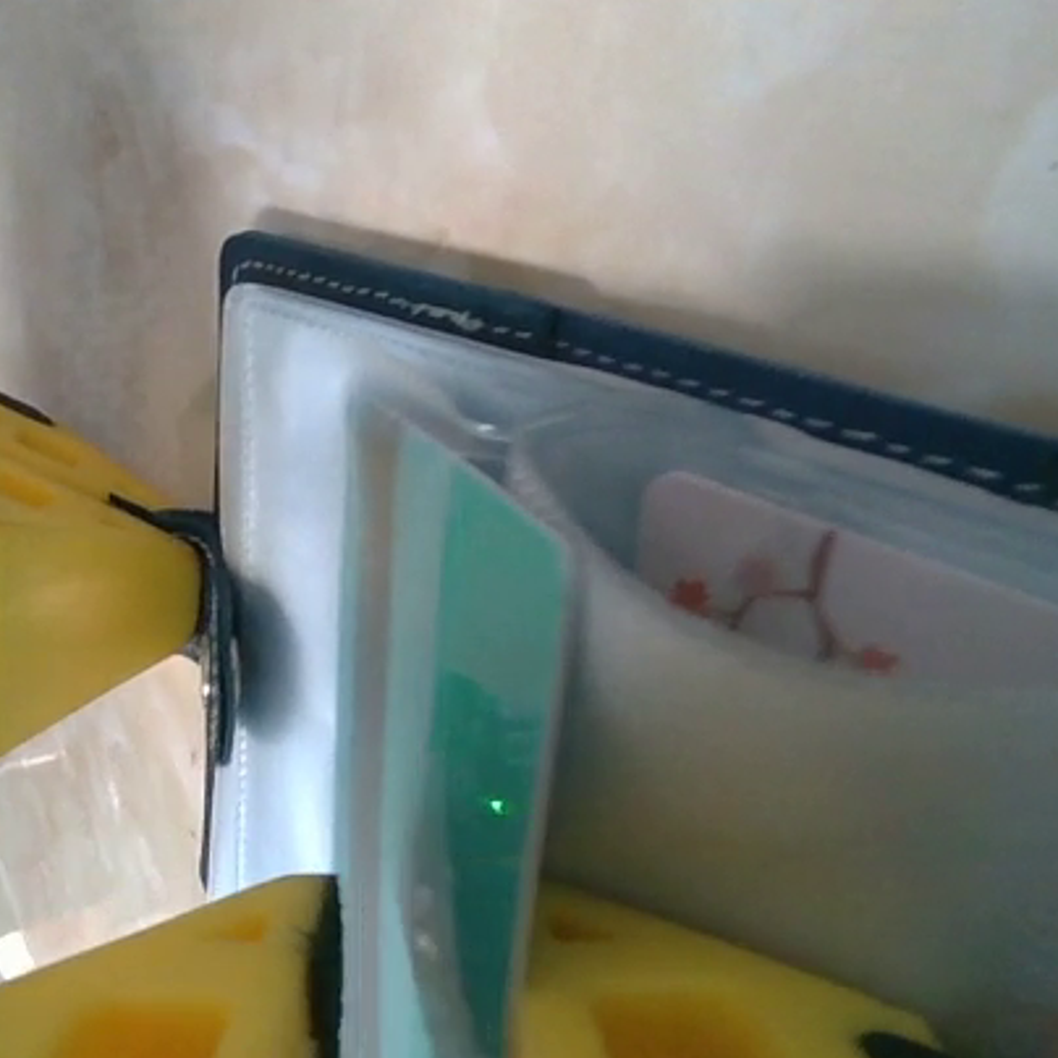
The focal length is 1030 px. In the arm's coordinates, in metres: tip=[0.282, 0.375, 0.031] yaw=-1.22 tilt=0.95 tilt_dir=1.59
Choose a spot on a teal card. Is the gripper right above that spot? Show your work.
Teal card: at (488, 711)
Going straight down, the gripper lands at: (410, 926)
Offset right in the image: about 0.011 m
Offset up in the image: about 0.024 m
Image right, in the arm's axes = (cos(yaw), sin(yaw)) = (cos(-1.22), sin(-1.22)) = (0.344, -0.939)
Image up, in the arm's axes = (-sin(yaw), cos(yaw)) = (0.939, 0.344)
Move = offset right * image right + offset up * image up = 0.011 * (0.344, -0.939) + 0.024 * (0.939, 0.344) = (0.026, -0.002) m
Target = tip + move = (0.282, 0.375) + (0.026, -0.002) = (0.308, 0.373) m
Distance to move = sqrt(0.026^2 + (-0.002)^2) = 0.026 m
Lined up (within 0.02 m)? 0.026 >= 0.02, so no
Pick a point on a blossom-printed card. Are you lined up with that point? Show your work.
Blossom-printed card: at (797, 606)
Going straight down, the gripper lands at: (410, 926)
Offset right in the image: about 0.028 m
Offset up in the image: about 0.033 m
Image right, in the arm's axes = (cos(yaw), sin(yaw)) = (cos(-1.22), sin(-1.22)) = (0.344, -0.939)
Image up, in the arm's axes = (-sin(yaw), cos(yaw)) = (0.939, 0.344)
Move = offset right * image right + offset up * image up = 0.028 * (0.344, -0.939) + 0.033 * (0.939, 0.344) = (0.041, -0.015) m
Target = tip + move = (0.282, 0.375) + (0.041, -0.015) = (0.323, 0.360) m
Distance to move = sqrt(0.041^2 + (-0.015)^2) = 0.044 m
Lined up (within 0.02 m)? 0.044 >= 0.02, so no
